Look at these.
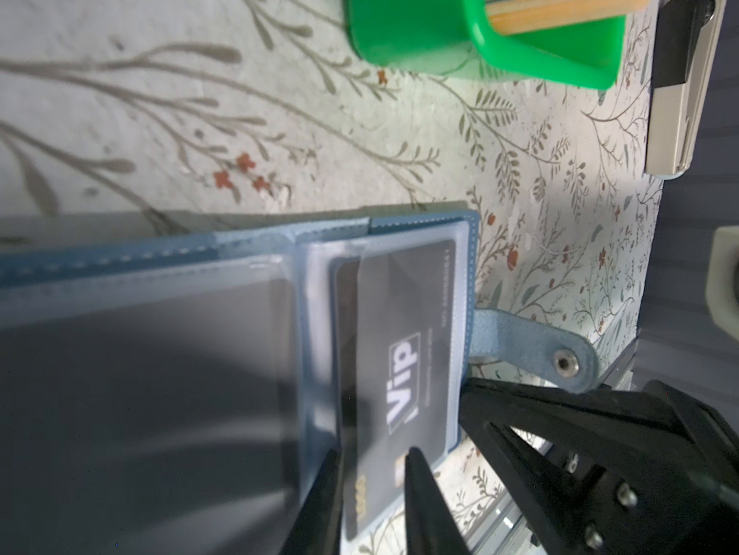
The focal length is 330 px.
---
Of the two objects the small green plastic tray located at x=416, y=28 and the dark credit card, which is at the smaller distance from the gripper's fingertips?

The dark credit card

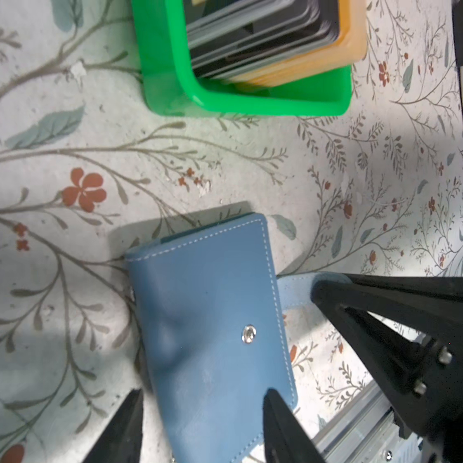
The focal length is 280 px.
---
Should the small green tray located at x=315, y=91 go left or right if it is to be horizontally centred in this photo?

Left

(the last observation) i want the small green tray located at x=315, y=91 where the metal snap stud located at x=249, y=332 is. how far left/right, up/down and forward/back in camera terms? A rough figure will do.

3 cm left / 11 cm down / 0 cm forward

